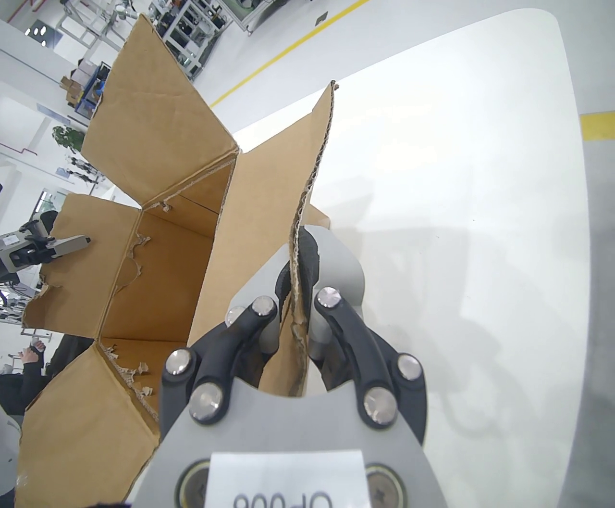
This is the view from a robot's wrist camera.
Which one is less deep in the scene, the spot at [80, 241] or the spot at [247, 41]? Answer: Should be the spot at [80, 241].
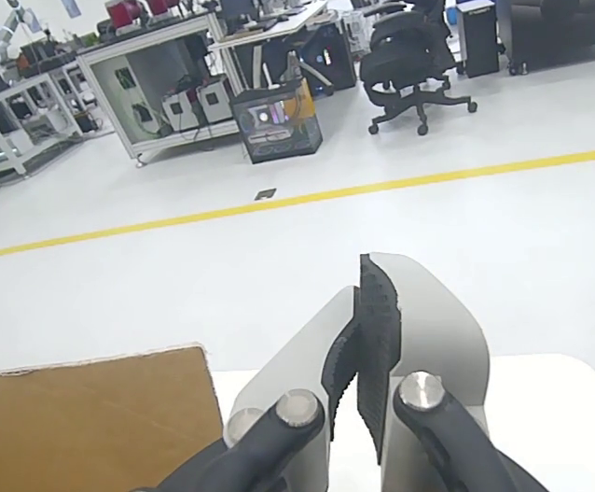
Which one is less deep in the scene, the spot at [360, 217] or the spot at [415, 64]? Answer: Should be the spot at [360, 217].
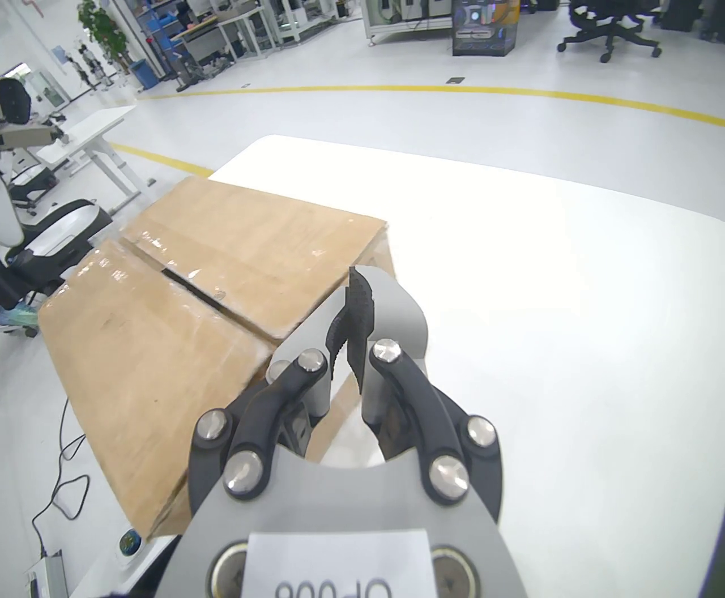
Which one is less deep in the scene, the spot at [182, 140] or the spot at [159, 57]? Answer: Should be the spot at [182, 140].
